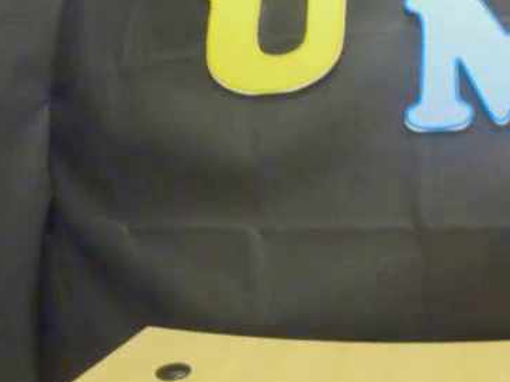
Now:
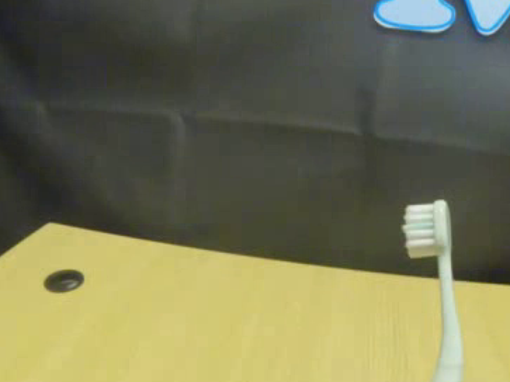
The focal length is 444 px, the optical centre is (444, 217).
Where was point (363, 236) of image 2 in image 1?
[430, 315]
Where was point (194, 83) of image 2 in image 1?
[260, 197]
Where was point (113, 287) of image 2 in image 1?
[218, 374]
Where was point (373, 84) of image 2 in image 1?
[415, 183]
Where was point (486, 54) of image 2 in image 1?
[506, 141]
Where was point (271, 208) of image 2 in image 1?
[346, 298]
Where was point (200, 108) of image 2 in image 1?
[269, 219]
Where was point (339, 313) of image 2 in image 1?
[418, 379]
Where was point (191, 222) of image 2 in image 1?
[276, 317]
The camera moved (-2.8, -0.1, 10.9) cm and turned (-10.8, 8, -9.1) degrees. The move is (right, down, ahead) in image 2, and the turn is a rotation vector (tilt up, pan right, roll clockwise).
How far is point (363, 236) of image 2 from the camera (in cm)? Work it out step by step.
In image 1: (430, 315)
Lens distortion: too large to triangulate
Depth ≈ 77.3 cm
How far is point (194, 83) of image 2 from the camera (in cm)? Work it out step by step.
In image 1: (260, 197)
Lens distortion: too large to triangulate
Depth ≈ 64.5 cm
